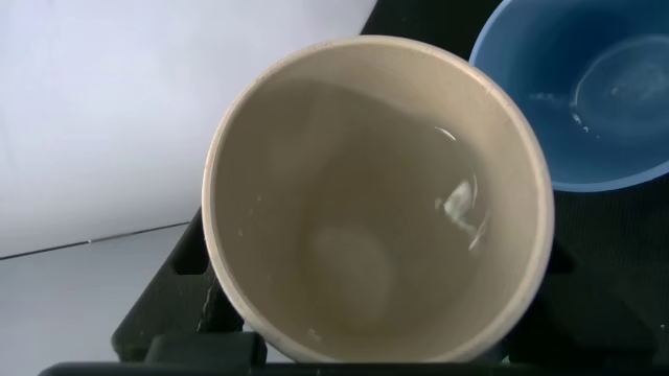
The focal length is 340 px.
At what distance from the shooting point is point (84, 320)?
373 mm

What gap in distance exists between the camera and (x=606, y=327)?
0.212 feet

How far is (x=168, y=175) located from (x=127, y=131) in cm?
7.9

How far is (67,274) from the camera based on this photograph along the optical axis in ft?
1.28

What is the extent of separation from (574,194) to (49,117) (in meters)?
0.39

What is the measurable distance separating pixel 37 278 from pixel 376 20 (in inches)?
17.93

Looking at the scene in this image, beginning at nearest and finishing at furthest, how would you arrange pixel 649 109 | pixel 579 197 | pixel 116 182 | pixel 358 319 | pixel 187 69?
pixel 358 319 < pixel 649 109 < pixel 579 197 < pixel 187 69 < pixel 116 182

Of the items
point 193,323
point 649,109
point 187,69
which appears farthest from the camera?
point 187,69

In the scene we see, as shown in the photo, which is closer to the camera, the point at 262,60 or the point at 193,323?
the point at 193,323

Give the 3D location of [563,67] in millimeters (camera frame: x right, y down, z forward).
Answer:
(128, -65, 181)

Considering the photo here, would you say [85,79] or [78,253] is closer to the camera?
[85,79]

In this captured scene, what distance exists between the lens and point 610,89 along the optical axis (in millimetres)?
177

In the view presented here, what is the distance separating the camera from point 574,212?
203 millimetres

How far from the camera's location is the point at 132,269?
1.361ft

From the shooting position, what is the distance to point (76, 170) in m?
0.33

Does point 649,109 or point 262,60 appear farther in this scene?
point 262,60

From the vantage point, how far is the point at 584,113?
186 mm

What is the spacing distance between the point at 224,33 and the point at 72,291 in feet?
1.12

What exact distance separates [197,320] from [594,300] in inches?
3.24

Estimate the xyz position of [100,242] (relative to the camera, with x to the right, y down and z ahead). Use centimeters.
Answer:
(-28.4, 7.0, 41.9)

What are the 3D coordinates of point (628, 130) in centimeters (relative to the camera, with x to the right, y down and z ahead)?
(15.5, -2.9, 17.2)

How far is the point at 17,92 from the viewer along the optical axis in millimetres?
253
